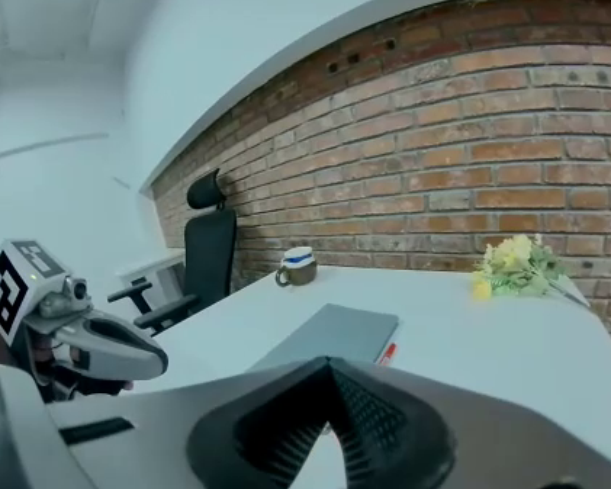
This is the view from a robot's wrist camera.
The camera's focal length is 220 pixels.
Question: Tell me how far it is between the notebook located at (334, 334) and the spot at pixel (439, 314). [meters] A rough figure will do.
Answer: 0.18 m

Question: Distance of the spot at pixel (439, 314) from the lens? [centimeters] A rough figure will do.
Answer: 32 cm

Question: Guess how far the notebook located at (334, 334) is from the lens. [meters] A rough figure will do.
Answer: 0.33 m

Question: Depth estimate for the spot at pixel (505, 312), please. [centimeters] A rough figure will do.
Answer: 26 cm

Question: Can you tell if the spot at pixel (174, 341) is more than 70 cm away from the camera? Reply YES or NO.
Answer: NO

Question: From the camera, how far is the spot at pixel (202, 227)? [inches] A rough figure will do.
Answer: 44 in

